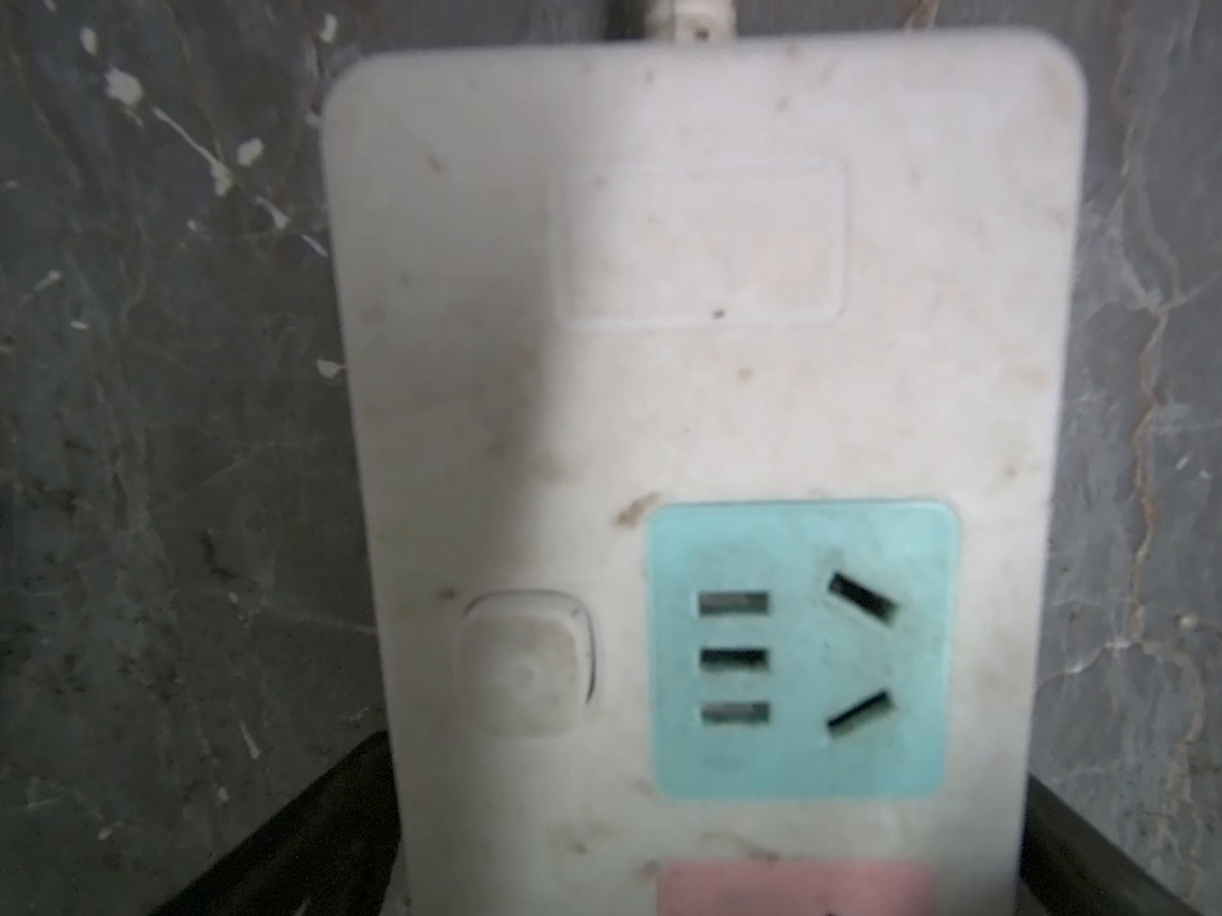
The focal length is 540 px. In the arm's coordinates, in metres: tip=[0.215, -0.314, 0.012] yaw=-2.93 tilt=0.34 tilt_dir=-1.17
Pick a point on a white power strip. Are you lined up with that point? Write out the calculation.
White power strip: pixel (702, 270)
Where the gripper would land: (670, 754)
Gap right in the picture ≈ 0.006 m
Gap up in the picture ≈ 0.073 m
Picture right, in the arm's axes = (cos(yaw), sin(yaw)) = (cos(-2.93), sin(-2.93)) = (-0.978, -0.210)
Picture up, in the arm's axes = (-sin(yaw), cos(yaw)) = (0.210, -0.978)
Move = gap right · picture right + gap up · picture up = 0.006 · (-0.978, -0.210) + 0.073 · (0.210, -0.978) = (0.009, -0.073) m
Target = tip + move = (0.215, -0.314) + (0.009, -0.073) = (0.224, -0.387) m
Distance to move = √(0.009² + (-0.073)²) = 0.074 m
Lined up (within 0.02 m)? 0.074 ≥ 0.02, so no
